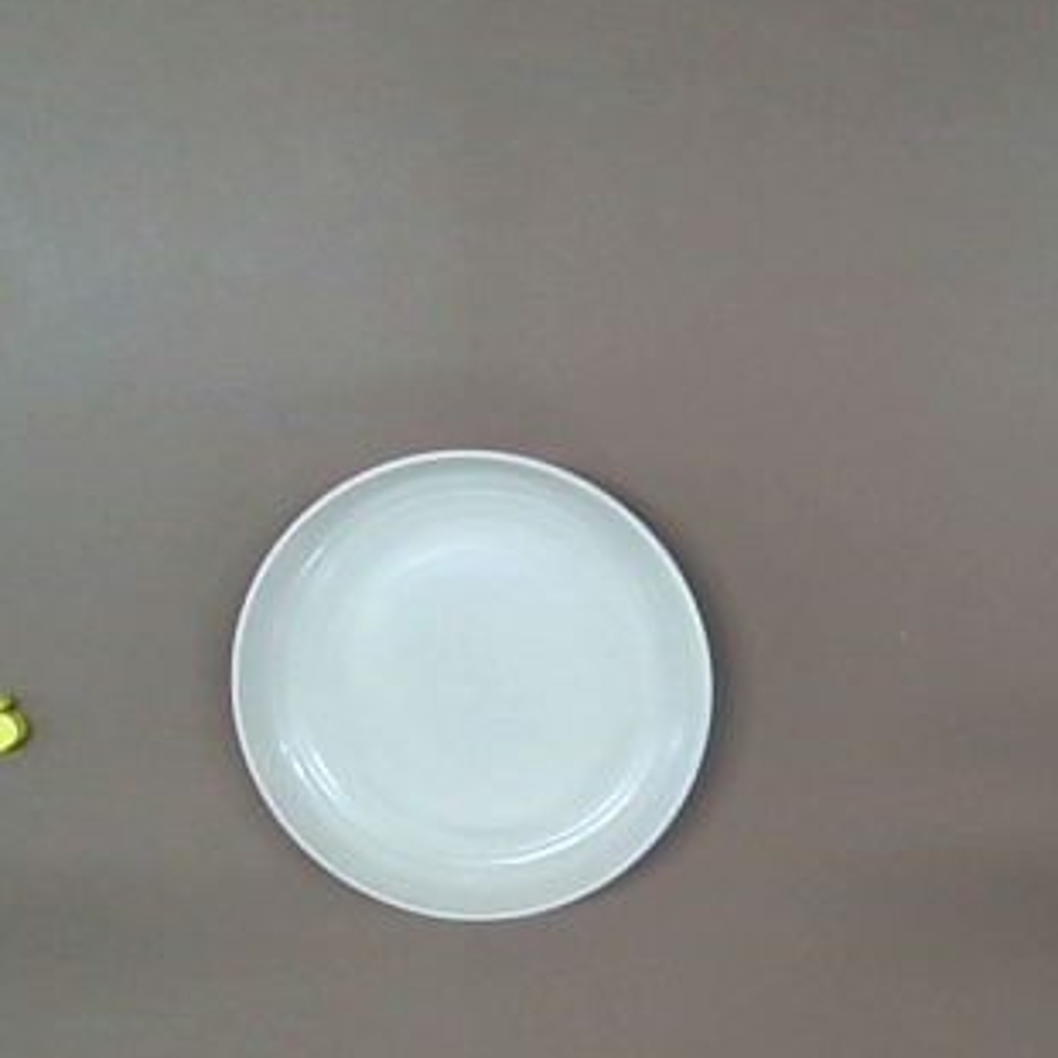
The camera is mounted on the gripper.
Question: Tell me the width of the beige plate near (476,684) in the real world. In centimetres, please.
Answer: The beige plate near (476,684): about 20.1 centimetres.

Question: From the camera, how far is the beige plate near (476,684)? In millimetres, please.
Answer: 564 millimetres.

